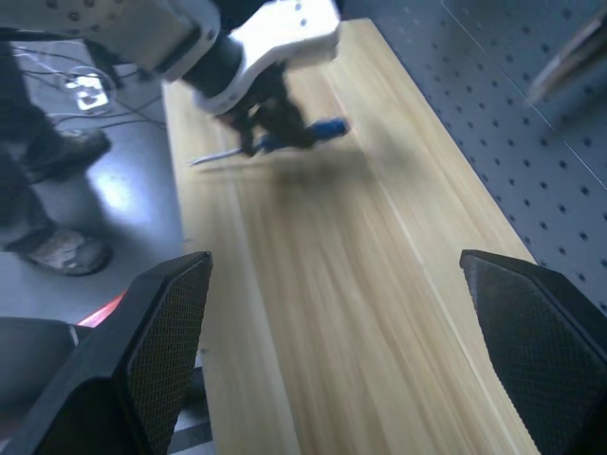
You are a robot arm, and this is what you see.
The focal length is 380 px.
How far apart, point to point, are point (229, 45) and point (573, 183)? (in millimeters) 284 mm
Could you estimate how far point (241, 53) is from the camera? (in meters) 0.274 m
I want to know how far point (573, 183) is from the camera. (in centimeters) 29.0 cm
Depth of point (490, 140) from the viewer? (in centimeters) 36.1 cm
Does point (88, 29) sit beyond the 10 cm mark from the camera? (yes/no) yes
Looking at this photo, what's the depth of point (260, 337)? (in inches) 12.0 in
